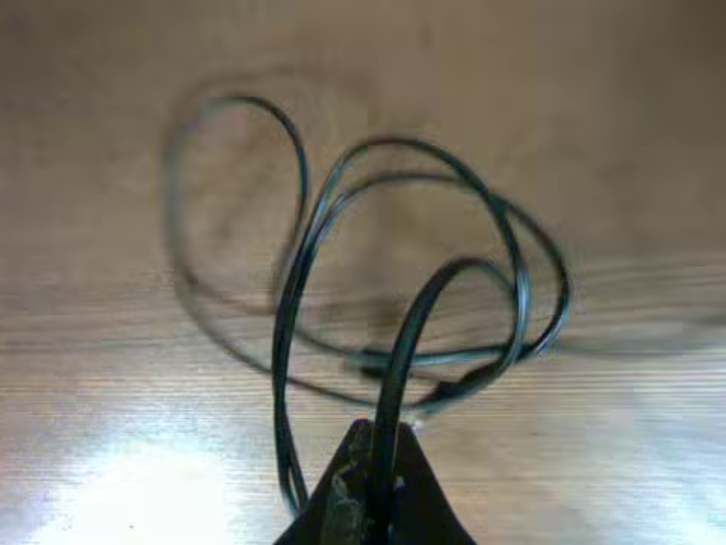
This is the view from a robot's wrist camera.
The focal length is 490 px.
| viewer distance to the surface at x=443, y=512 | 62 millimeters |
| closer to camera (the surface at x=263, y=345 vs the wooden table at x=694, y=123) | the wooden table at x=694, y=123 |
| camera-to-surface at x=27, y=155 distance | 243 millimeters |
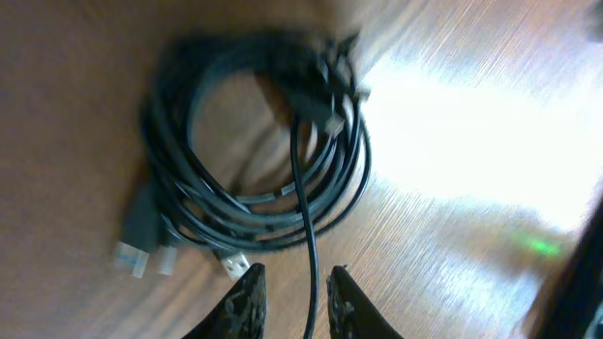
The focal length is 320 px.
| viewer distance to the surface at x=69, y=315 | 132 millimeters |
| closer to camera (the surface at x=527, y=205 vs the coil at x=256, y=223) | the coil at x=256, y=223 |
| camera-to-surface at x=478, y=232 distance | 246 millimeters |
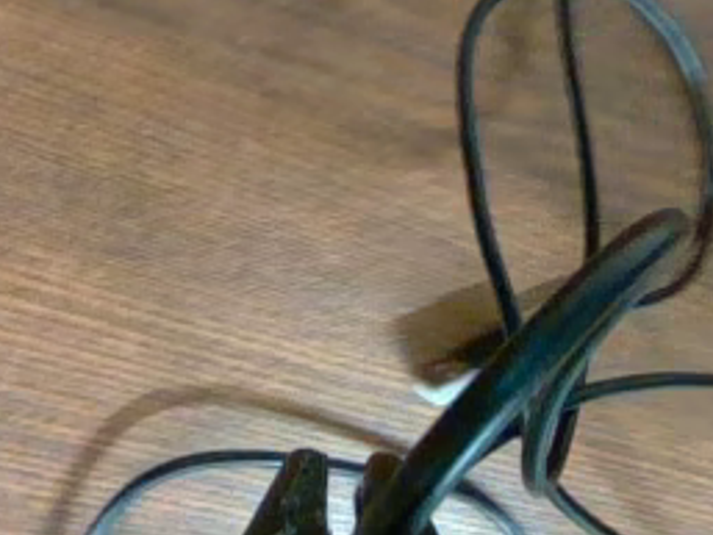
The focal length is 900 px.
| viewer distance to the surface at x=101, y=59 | 182 millimeters |
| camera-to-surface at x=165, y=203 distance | 193 millimeters |
